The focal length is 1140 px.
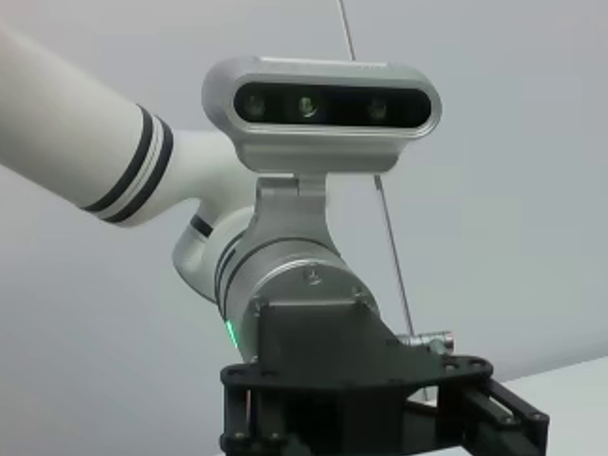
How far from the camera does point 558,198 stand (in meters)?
0.895

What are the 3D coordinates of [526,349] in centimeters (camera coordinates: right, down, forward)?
(17.9, 9.8, 90.4)

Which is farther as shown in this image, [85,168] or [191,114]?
[191,114]

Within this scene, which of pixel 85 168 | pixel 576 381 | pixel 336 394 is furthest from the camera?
pixel 576 381

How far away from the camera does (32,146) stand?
0.554 metres

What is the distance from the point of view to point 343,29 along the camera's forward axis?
867 mm

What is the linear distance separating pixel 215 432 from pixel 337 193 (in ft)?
0.686

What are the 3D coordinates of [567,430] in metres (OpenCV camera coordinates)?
(0.177, 0.136, 0.750)

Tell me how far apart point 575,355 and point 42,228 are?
0.426 m

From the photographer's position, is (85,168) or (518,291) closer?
(85,168)

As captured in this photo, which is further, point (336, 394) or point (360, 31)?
point (360, 31)

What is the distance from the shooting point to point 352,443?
0.436 meters

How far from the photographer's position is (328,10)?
2.835ft

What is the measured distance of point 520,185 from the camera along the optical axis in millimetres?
892

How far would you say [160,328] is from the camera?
88.0 cm

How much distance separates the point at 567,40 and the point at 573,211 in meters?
0.134

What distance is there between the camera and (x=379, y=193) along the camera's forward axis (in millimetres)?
882

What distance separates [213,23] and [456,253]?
253 millimetres

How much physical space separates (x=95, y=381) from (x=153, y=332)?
5.7 centimetres

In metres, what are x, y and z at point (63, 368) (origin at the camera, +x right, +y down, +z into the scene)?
(-0.180, 0.106, 0.879)

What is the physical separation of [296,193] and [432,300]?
36.1 cm

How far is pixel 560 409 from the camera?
2.609 ft

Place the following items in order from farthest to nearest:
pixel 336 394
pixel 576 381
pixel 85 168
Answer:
pixel 576 381 > pixel 85 168 > pixel 336 394
